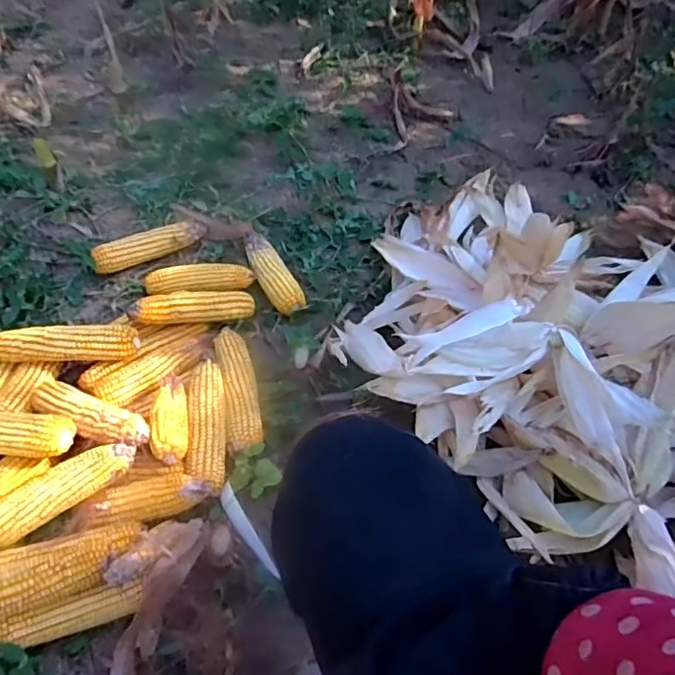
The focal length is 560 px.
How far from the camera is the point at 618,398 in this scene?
662 mm

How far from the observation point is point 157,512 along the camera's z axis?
687mm

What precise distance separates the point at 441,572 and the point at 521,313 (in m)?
0.472

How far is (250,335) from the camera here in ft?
3.079

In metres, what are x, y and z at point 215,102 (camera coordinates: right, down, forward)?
(-0.295, -0.568, 1.354)

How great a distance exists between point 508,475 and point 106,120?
1.102 meters

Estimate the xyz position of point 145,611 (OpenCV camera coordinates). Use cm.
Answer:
(-21.0, 29.9, 61.2)

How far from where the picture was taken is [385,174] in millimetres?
1244

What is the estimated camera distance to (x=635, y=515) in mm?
690

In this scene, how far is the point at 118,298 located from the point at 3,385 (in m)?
0.230

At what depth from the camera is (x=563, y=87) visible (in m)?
1.469

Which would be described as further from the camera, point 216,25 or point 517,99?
point 216,25

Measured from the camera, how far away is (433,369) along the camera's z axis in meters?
0.774

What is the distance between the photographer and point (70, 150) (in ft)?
4.038

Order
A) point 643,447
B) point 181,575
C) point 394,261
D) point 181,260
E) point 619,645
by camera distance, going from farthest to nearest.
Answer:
point 181,260 → point 394,261 → point 643,447 → point 181,575 → point 619,645

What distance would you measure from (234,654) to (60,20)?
1684 millimetres

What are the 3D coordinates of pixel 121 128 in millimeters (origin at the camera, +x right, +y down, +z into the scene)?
(-481, -464, 1245)

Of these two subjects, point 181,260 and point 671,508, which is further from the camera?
point 181,260

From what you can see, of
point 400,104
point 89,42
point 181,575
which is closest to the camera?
point 181,575

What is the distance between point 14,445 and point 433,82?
132.1 centimetres

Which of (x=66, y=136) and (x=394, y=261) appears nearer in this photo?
(x=394, y=261)

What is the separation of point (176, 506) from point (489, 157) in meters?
1.011

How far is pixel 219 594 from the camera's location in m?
0.648
